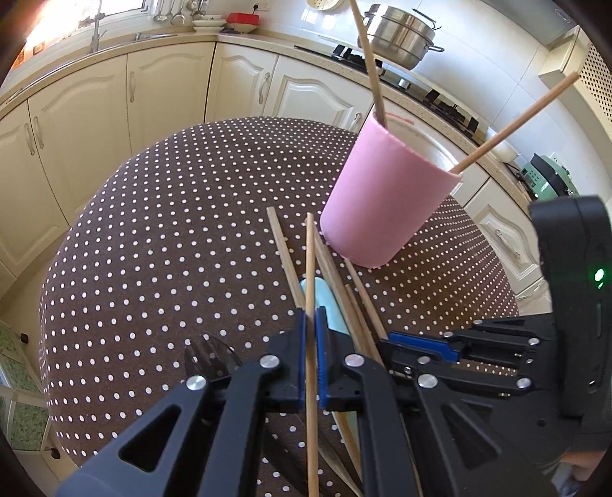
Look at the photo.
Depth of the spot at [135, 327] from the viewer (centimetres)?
11.6 centimetres
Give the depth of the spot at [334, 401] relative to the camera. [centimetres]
6.6 centimetres
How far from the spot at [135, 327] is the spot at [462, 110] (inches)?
42.4 inches
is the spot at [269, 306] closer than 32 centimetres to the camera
yep
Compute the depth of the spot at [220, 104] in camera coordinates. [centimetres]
93.0 centimetres
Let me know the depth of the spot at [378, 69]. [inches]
23.3 inches
